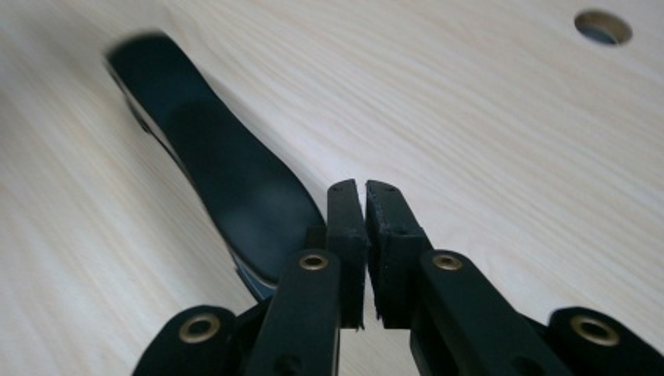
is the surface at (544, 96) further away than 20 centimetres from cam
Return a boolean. True
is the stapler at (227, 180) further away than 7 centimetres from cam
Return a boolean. True
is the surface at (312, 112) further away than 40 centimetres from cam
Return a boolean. False
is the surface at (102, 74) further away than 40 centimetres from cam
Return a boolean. False
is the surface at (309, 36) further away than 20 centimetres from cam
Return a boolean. True
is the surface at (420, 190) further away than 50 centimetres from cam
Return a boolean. False
